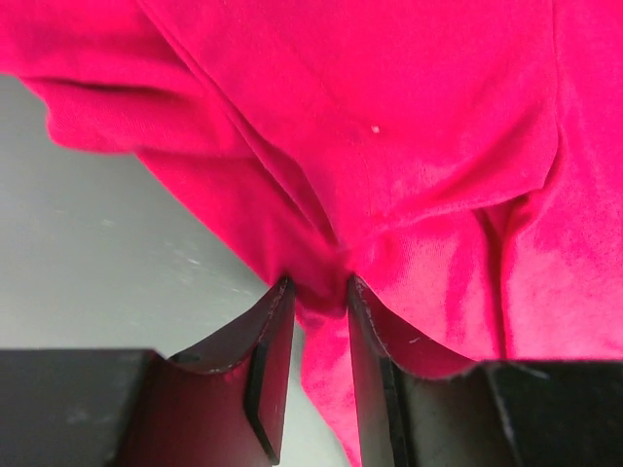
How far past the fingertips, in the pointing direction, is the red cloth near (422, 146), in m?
0.027 meters
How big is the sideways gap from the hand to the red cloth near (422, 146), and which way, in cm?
3.6 centimeters right
